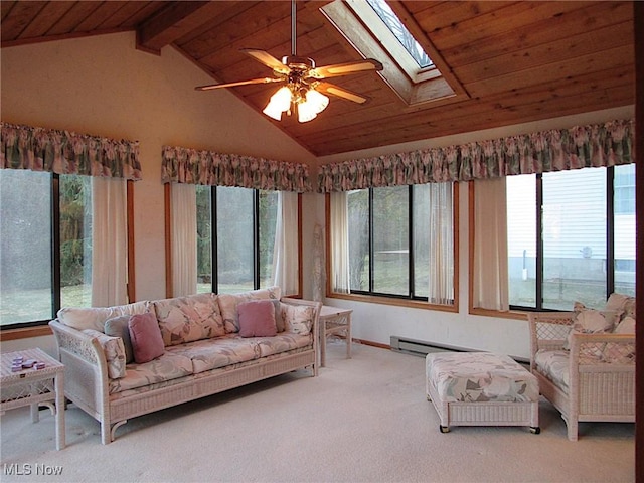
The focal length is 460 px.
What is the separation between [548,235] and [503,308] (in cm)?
86

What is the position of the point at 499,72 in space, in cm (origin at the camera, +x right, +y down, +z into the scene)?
(154, -146, 400)

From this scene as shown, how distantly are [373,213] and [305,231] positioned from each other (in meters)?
1.00

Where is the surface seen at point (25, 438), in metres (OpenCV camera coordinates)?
(-2.07, 1.37, 3.23)

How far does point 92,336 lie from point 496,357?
313cm

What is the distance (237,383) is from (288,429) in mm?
767

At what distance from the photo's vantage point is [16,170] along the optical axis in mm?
3918

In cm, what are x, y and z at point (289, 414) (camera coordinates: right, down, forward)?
(-26, 137, 368)

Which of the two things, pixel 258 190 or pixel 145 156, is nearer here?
pixel 145 156

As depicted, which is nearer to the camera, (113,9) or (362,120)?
(113,9)

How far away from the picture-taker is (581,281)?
4.43m

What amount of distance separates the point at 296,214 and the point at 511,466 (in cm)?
413

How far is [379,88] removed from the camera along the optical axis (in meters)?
4.68

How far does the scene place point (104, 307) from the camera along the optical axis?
14.1ft

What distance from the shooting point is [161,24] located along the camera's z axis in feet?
13.9

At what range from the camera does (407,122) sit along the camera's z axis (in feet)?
16.9

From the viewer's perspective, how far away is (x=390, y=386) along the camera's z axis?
4.32 meters

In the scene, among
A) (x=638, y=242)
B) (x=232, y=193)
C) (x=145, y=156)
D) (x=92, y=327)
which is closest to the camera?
(x=638, y=242)

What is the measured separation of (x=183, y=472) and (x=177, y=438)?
1.66ft

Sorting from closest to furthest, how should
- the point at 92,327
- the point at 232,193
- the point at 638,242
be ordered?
the point at 638,242
the point at 92,327
the point at 232,193

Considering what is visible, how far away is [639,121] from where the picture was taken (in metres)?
1.76

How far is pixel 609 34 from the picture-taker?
3.34m

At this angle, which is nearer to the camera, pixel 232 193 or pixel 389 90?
pixel 389 90
